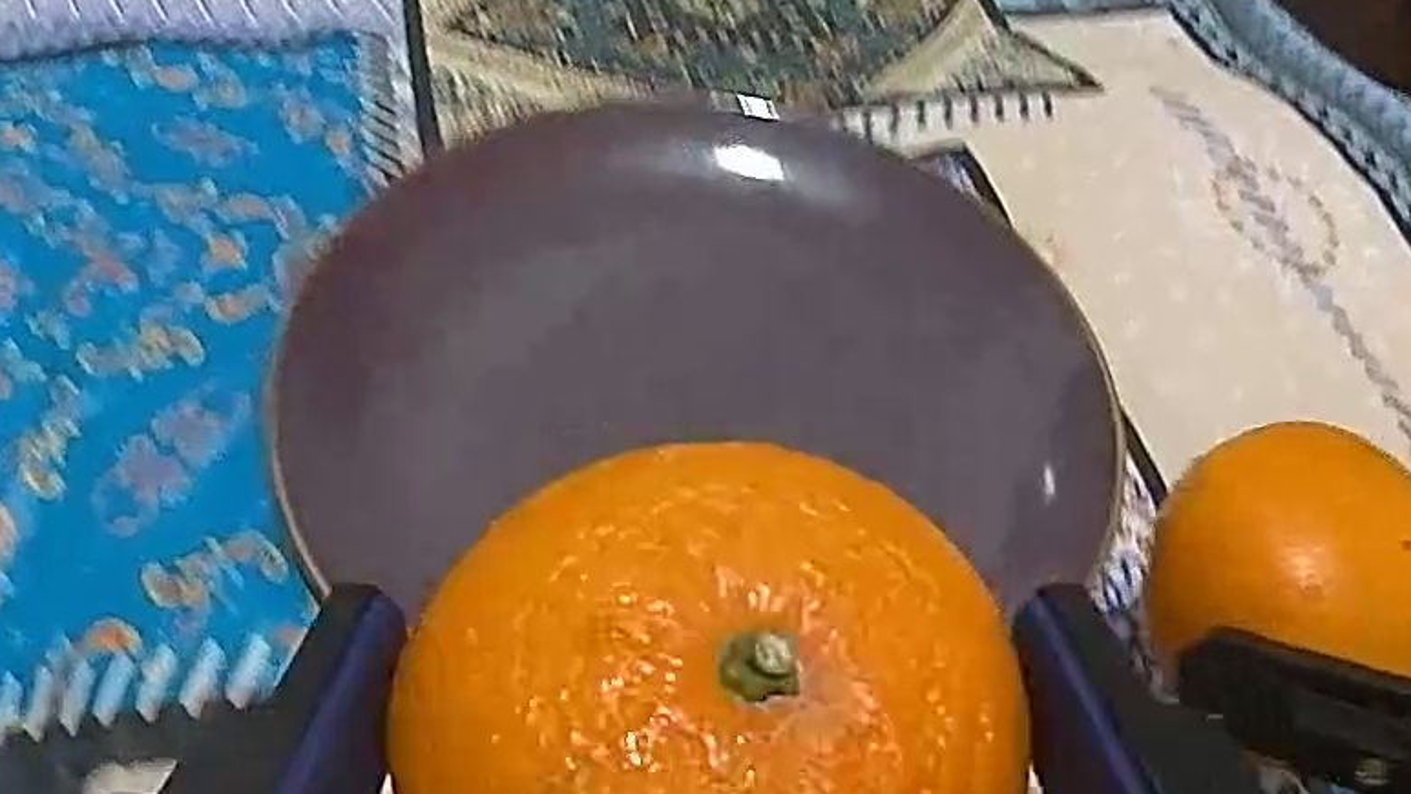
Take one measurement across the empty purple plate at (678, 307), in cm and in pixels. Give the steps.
Actual size ≈ 20.1 cm
Opposite edges: (273, 362), (1098, 352)
Size in the image = √((1098 - 273)² + (362 - 352)²) = 825 px
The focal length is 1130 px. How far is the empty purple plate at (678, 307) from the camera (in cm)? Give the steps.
Distance = focal length · actual size / size in the image = 1130 · 20.1 / 825 = 27.5 cm
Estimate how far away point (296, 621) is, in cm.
21.0
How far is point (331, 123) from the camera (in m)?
0.339
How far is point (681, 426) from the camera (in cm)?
26.4
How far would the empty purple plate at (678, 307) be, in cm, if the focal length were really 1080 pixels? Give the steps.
Distance = focal length · actual size / size in the image = 1080 · 20.1 / 825 = 26.3 cm
